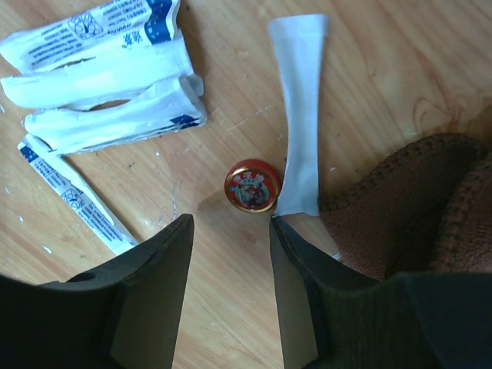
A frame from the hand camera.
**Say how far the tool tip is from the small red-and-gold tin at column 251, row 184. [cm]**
Roughly 2.6 centimeters

